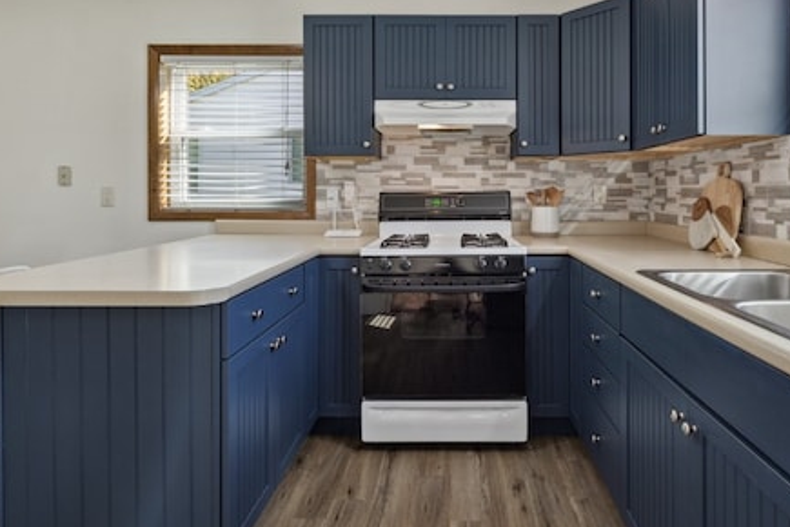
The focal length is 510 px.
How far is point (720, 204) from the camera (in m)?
2.166
